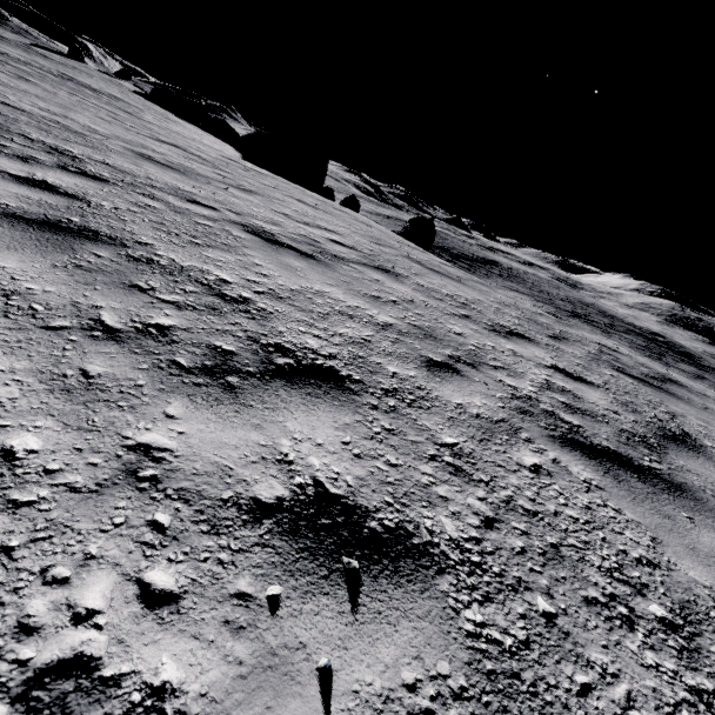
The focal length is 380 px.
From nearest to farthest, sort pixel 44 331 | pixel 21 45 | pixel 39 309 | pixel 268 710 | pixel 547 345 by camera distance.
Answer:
pixel 268 710
pixel 44 331
pixel 39 309
pixel 547 345
pixel 21 45

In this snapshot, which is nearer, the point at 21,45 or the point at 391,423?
the point at 391,423

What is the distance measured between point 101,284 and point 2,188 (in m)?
1.76

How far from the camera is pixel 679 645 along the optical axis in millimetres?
1501

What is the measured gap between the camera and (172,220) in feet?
12.9

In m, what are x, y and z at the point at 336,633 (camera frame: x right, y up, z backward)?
(-0.06, -0.77, -1.06)

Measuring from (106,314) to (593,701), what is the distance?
255 cm

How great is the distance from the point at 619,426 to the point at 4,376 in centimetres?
434

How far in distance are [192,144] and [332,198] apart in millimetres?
7653

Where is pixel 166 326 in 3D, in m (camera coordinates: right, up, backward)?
(-1.08, 0.18, -2.10)

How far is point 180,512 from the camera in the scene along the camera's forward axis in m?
1.19

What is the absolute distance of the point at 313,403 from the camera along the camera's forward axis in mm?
1983

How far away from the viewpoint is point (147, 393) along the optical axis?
1.59m

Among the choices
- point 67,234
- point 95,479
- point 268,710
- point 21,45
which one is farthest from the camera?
point 21,45

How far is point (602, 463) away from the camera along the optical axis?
2.67m

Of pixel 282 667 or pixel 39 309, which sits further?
pixel 39 309

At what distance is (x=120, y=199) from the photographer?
3.92 meters

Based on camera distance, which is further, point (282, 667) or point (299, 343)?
point (299, 343)

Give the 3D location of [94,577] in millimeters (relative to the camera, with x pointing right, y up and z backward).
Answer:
(-668, -559, -954)

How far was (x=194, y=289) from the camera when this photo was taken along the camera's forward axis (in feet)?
8.71

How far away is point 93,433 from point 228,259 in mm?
2524

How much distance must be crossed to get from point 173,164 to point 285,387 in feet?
24.5

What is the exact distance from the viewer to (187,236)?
3.65 m
